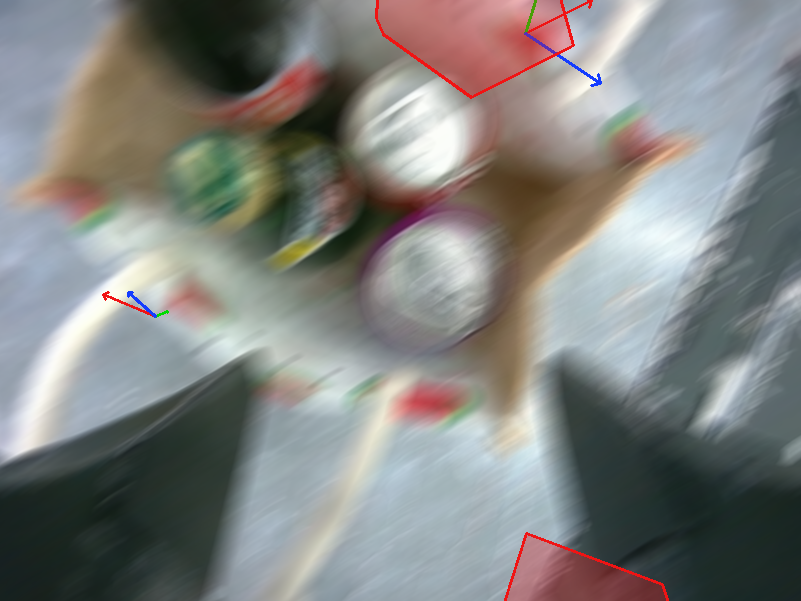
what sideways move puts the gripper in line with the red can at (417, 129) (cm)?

Right 0.7 cm

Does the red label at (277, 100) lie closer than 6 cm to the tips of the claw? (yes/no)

No

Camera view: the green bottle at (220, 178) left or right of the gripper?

Left

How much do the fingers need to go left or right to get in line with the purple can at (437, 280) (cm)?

Right 1.5 cm

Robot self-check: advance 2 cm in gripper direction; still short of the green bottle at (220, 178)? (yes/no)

Yes

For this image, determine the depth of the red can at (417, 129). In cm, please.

20.3 cm

